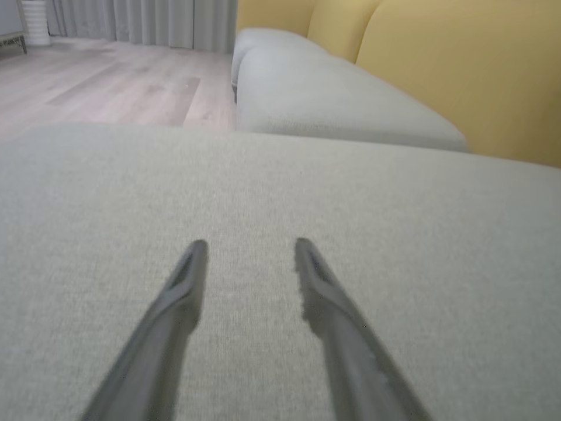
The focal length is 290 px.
Of the spot at pixel (67, 349) and the spot at pixel (26, 73), which lies nearer to the camera?
The spot at pixel (67, 349).

how far is the spot at pixel (26, 73) from the spot at pixel (67, 349) in real life
A rough figure will do. Write numbers in words.
Two hundred forty-seven centimetres.

What's the z-distance of the spot at pixel (401, 266) from the camera? A rough figure will do. Write numbers in words.
Twenty-four centimetres.

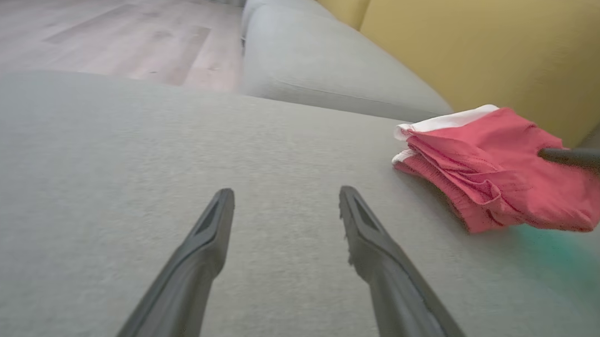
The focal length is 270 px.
Of the spot at pixel (353, 23) and the spot at pixel (388, 159), which lies nearer to the camera?
The spot at pixel (388, 159).

how far is the spot at pixel (576, 245) from the spot at pixel (132, 17) in real life
A rough figure will do. Write numbers in words.
Two hundred forty-eight centimetres.

What's the z-distance of the spot at pixel (132, 17) from the camera? A rough figure will do. Write numbers in words.
One hundred eighty-seven centimetres.

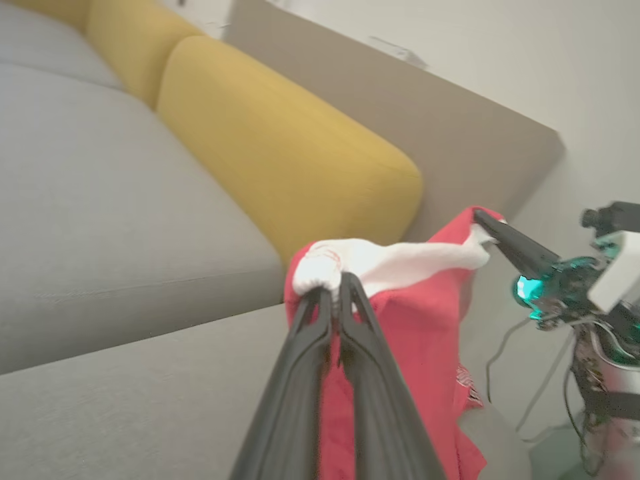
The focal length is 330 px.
Of the spot at pixel (70, 32) and the spot at pixel (631, 103), which lies nearer to the camera?
The spot at pixel (631, 103).

how far is the spot at pixel (200, 172) from the spot at pixel (156, 184) in real life
A rough figure will do. Write numbers in words.
Twenty centimetres.

What's the z-distance of the spot at pixel (165, 47) from the camera? A rough figure will do. Write numbers in words.
One hundred thirty-seven centimetres.

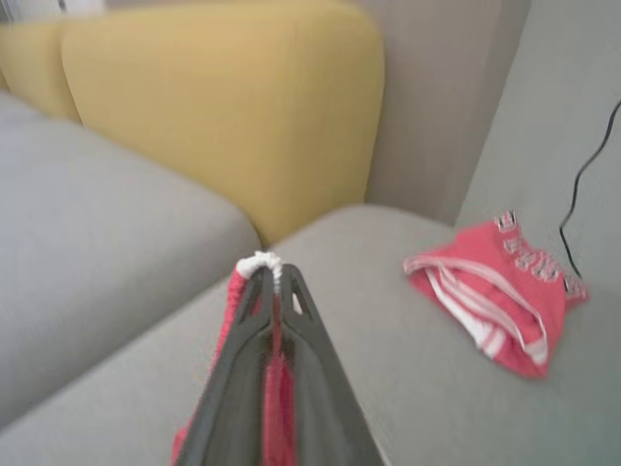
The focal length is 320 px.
Of the spot at pixel (555, 23) and the spot at pixel (182, 239), which lies nearer to the camera?
The spot at pixel (182, 239).

how far is the spot at pixel (555, 23) from the spot at pixel (185, 381) in real life
A rough figure will do. Write numbers in words.
Ninety-five centimetres.

What's the z-distance of the spot at pixel (288, 241) from the camera? A rough figure will do. Write numbers in words.
Forty-seven centimetres.

